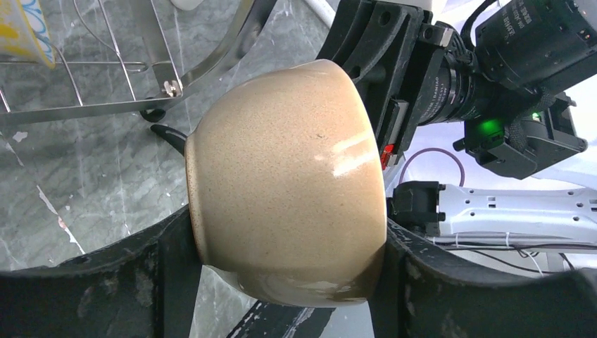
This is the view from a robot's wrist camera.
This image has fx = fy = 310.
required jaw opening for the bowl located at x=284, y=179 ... 6.2 cm
